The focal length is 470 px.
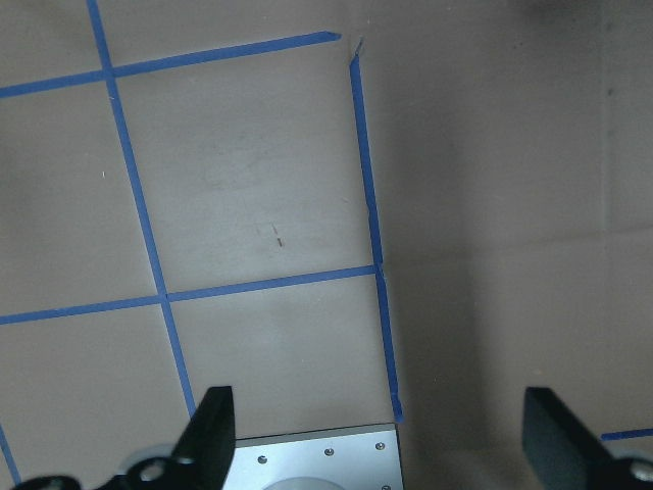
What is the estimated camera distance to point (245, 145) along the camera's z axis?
471mm

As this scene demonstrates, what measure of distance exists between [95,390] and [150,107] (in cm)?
32.3

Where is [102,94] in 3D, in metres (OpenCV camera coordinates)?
(-0.223, -0.146, 0.460)

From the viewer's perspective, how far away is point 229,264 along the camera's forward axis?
50.1cm

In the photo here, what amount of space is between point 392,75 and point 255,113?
5.43 inches

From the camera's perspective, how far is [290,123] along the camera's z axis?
0.466 metres

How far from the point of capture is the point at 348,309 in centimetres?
51.2

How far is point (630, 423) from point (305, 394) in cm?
37.7

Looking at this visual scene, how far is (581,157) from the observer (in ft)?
1.553

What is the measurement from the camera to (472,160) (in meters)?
0.474

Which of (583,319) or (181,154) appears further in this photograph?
(583,319)

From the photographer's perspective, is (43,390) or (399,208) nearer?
(399,208)

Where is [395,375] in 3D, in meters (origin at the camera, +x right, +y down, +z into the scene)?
(0.072, 0.147, 0.530)

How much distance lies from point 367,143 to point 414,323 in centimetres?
20.0

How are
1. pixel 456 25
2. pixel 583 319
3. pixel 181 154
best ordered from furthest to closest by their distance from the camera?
1. pixel 583 319
2. pixel 181 154
3. pixel 456 25

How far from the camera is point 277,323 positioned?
0.516m

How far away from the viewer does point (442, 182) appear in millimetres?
479

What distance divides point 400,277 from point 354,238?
0.213ft

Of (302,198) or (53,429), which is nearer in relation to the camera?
(302,198)

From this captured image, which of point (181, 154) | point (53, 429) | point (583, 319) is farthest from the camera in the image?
point (53, 429)

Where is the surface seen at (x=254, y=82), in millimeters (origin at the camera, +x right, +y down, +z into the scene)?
(-74, -157, 457)

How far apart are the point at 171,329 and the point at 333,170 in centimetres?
24.7

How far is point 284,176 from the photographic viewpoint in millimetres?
478
